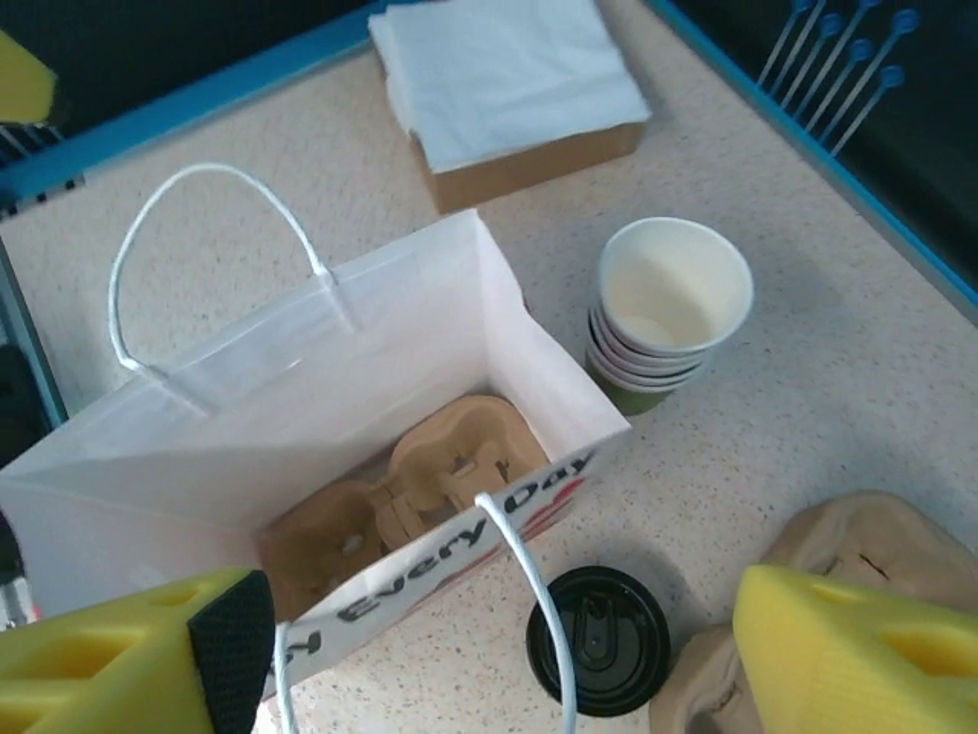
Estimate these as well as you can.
Operator: Between the brown pulp cup carrier located at column 867, row 539 and the black lid located at column 613, row 620, which would max() with key set to pixel x return, the black lid located at column 613, row 620 or the brown pulp cup carrier located at column 867, row 539?
Robot: The brown pulp cup carrier.
Operator: Suppose someone nudged the black lid located at column 613, row 620 closer to the gripper. In the camera's view, would it shift right or left?
Robot: Left.
Operator: Suppose you stand behind the camera facing the same way. Which shoulder, left or right, is the brown pulp cup carrier located at column 867, row 539 farther from?
Robot: Left.
